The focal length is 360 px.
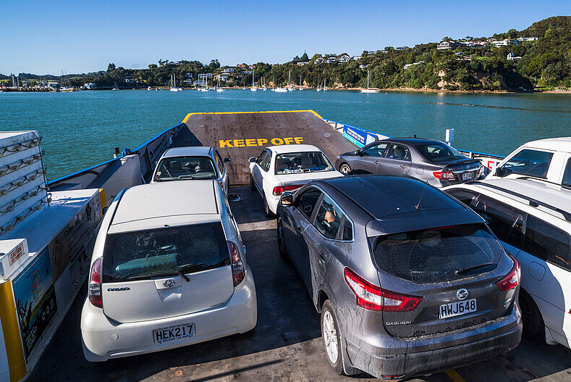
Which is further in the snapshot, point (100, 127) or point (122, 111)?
point (122, 111)

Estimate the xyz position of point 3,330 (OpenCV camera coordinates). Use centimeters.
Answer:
(-246, 121, 364)

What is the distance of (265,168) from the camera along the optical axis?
28.2 ft

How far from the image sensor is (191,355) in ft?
13.8

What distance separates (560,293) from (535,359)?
0.86m

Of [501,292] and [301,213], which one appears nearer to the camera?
[501,292]

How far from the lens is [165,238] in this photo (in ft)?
12.4

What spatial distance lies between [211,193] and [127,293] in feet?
5.13

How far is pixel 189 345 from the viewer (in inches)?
161

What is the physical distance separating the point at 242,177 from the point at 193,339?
8971 millimetres

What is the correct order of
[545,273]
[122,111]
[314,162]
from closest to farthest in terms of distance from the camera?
1. [545,273]
2. [314,162]
3. [122,111]

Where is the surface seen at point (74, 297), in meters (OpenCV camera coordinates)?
(-2.78, 1.40, 5.37)

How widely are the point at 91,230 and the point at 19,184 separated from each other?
5.60 ft

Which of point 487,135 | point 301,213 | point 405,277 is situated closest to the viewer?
point 405,277

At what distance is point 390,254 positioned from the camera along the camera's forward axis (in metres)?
3.07

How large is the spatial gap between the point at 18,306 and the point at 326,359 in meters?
2.97

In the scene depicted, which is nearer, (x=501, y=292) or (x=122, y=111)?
(x=501, y=292)

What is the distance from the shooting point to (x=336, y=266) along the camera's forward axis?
3.55 m

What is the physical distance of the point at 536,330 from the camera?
379 centimetres

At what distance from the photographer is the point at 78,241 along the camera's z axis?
18.3ft

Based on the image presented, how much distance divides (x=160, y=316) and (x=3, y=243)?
1.73 metres

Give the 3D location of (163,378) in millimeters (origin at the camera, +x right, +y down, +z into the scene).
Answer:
(-1156, 1814, 3863)

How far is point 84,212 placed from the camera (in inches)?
236
